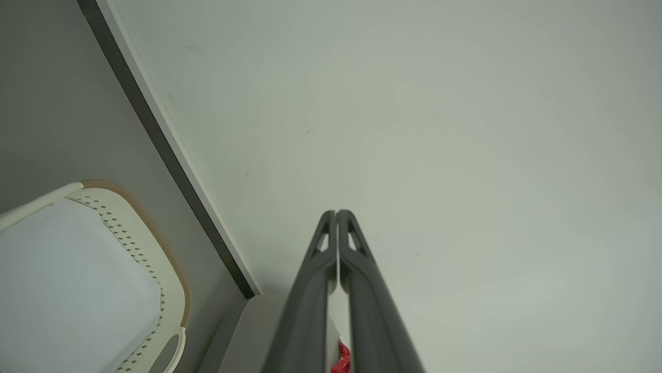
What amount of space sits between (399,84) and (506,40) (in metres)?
0.20

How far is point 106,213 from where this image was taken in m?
0.38

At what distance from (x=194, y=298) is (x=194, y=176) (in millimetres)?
324

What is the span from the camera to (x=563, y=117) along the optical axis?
19.61 inches

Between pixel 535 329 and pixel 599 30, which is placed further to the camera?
pixel 535 329

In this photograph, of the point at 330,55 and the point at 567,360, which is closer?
the point at 330,55

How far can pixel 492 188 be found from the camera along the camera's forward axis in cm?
59.9

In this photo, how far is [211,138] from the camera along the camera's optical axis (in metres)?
0.58

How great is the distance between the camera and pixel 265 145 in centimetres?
58.4

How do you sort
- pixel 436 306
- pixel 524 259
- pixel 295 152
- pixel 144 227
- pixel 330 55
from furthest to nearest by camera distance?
pixel 436 306
pixel 524 259
pixel 295 152
pixel 330 55
pixel 144 227

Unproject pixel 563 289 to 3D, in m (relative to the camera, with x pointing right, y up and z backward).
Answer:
(0.708, -0.282, -0.745)

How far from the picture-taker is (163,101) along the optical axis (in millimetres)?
545

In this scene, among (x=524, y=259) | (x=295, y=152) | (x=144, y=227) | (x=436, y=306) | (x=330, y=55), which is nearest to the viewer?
(x=144, y=227)

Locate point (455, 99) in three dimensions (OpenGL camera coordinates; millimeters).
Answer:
(248, 197, -501)

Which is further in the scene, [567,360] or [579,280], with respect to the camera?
[567,360]

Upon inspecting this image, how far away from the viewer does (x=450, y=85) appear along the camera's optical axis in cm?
48.8

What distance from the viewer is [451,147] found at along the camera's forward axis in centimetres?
55.5

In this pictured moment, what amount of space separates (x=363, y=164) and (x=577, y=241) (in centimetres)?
61.5

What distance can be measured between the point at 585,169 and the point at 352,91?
553 millimetres

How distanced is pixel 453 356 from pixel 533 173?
0.82 meters

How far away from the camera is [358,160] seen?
587mm

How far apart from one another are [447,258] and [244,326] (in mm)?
590

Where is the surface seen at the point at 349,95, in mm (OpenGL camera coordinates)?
(36, 208, -511)
